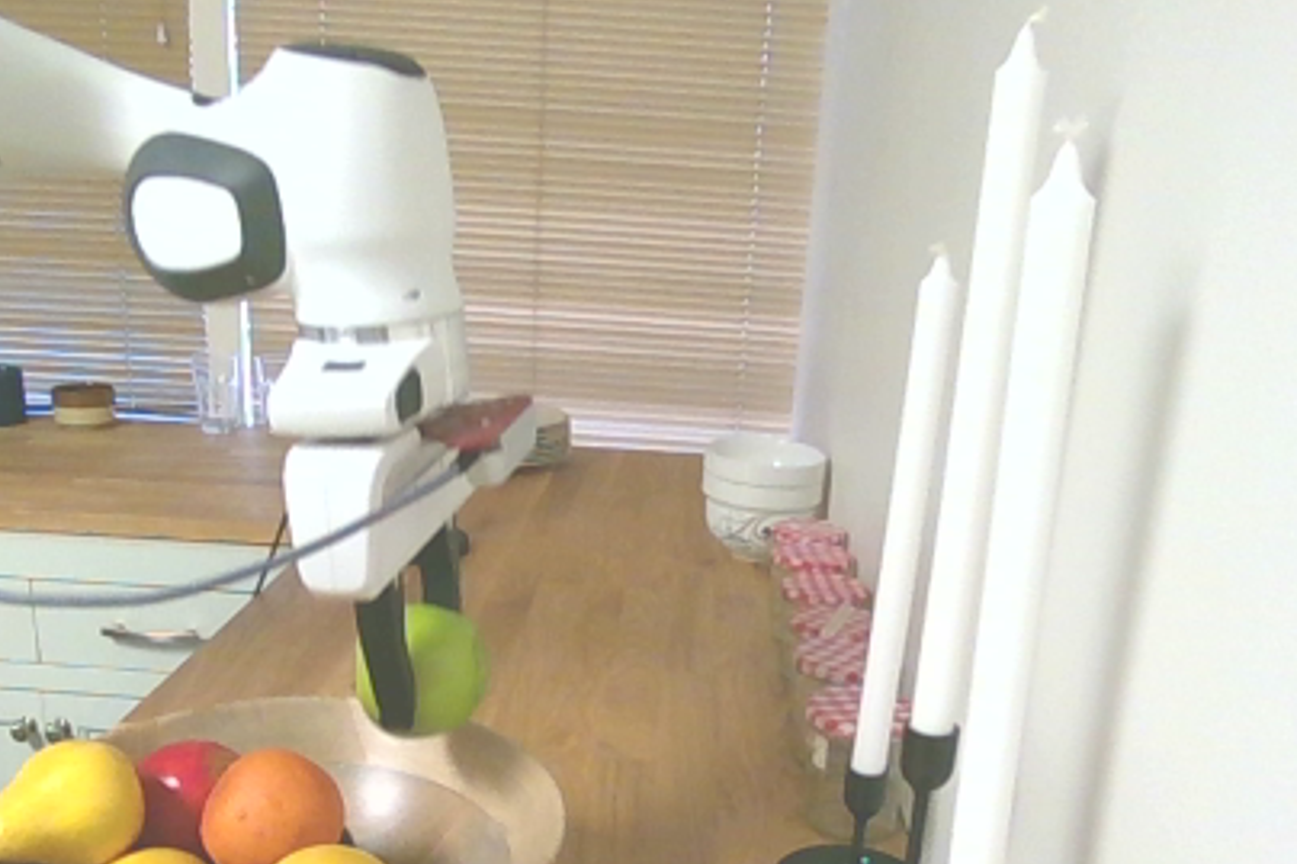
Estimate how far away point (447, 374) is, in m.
0.64
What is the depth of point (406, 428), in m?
0.62
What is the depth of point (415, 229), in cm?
60.7
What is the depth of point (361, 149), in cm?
58.6
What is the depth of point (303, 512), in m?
0.60
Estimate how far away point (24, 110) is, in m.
0.72
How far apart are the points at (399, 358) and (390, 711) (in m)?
0.20
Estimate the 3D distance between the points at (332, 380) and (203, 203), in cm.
11.0
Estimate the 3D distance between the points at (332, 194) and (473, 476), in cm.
20.9
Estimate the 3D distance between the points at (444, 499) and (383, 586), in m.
0.08
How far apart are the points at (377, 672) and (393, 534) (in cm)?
8.9
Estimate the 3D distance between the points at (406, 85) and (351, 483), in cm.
19.0
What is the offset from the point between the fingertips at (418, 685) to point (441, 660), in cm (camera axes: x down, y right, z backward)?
-1.4, 1.0, -2.8
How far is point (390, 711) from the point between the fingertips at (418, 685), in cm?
4.1
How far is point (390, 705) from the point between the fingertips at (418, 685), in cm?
4.3
